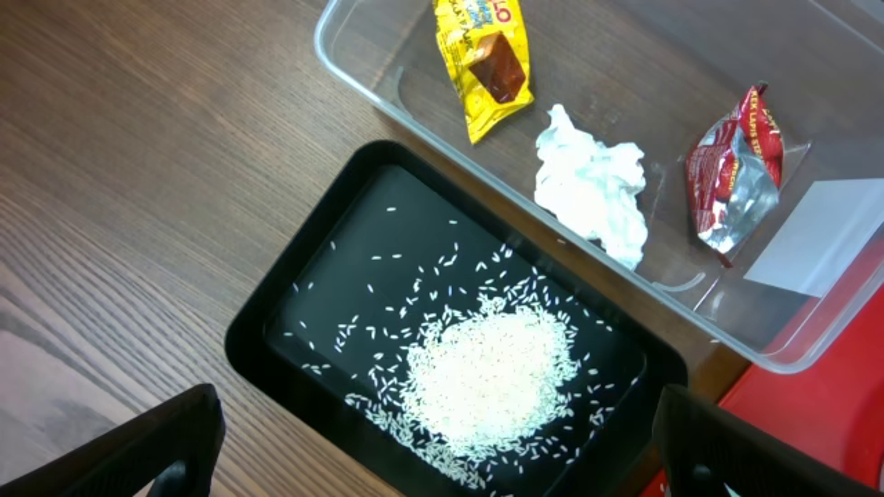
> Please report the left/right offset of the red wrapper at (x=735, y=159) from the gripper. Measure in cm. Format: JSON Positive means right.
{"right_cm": 18.3}
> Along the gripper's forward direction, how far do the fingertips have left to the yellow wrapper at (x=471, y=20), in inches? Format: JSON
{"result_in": 9.2}
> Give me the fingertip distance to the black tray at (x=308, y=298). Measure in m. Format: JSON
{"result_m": 0.259}
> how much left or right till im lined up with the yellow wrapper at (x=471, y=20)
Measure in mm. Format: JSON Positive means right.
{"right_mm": 17}
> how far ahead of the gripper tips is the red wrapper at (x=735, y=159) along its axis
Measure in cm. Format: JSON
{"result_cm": 20.5}
